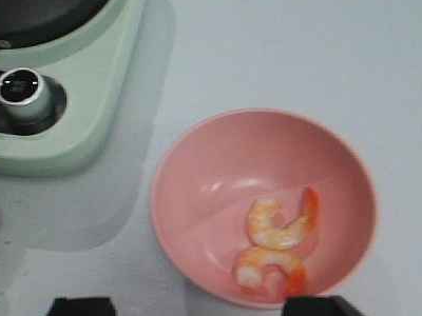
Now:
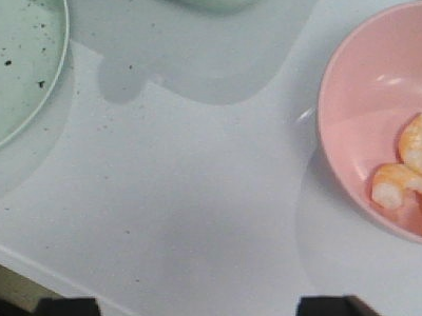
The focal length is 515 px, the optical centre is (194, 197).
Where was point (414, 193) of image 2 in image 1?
[274, 266]
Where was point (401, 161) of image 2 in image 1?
[254, 244]
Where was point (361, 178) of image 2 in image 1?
[225, 271]
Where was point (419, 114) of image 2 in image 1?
[255, 201]
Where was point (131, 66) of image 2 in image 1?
[7, 242]
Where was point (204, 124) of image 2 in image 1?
[82, 270]
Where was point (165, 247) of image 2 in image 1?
out of view
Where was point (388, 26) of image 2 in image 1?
[195, 145]
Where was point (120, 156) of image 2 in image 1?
out of view
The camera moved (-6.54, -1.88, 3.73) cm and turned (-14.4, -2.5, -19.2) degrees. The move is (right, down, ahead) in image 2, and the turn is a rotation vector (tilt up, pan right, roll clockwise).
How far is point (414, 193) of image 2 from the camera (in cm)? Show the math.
Match in image 1: (274, 266)
Lens distortion: small
Corrected for the turn = (274, 266) rotated by (14.4, 2.5, 19.2) degrees = (290, 165)
Disparity in x = 290 - 414 = -124 px
Pixels from centre = 290 - 194 = 96 px
Depth = (focal length * move right - pixels from centre * move ahead) / disparity = (515 * (-6.54) - 96 * 3.73) / (-124) = (-3368.1 - 358.08) / (-124) = -3726.18 / (-124) = 30.0 cm
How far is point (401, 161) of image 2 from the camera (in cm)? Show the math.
Match in image 1: (254, 244)
Lens distortion: small
Corrected for the turn = (254, 244) rotated by (14.4, 2.5, 19.2) degrees = (280, 137)
Disparity in x = 280 - 401 = -121 px
Pixels from centre = 280 - 194 = 86 px
Depth = (focal length * move right - pixels from centre * move ahead) / disparity = (515 * (-6.54) - 86 * 3.73) / (-121) = (-3368.1 - 320.78) / (-121) = -3688.88 / (-121) = 30.5 cm
